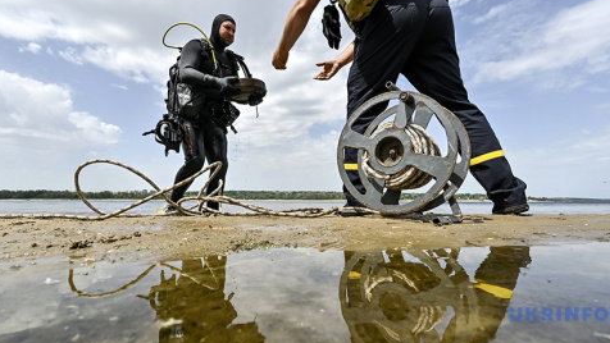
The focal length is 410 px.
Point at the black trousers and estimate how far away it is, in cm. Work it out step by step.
Location: (431, 73)
Edge pixels: (377, 4), (505, 206)
Size in pixels = √((505 - 377)² + (206 - 4)²) = 239 px
Physical size ≈ 98.1 cm
Distance = focal length · physical size / size in pixels = 410 · 98.1 / 239 = 168.3 cm
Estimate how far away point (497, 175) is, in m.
1.604
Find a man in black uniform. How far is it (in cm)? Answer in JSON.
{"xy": [401, 42], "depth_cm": 164.1}
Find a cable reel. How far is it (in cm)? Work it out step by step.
Location: (406, 154)
Edge pixels: (346, 122), (461, 183)
Size in pixels = √((461 - 346)² + (183 - 122)²) = 130 px
Physical size ≈ 50.2 cm
Distance = focal length · physical size / size in pixels = 410 · 50.2 / 130 = 158.3 cm
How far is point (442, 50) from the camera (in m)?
1.717
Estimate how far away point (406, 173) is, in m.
1.539
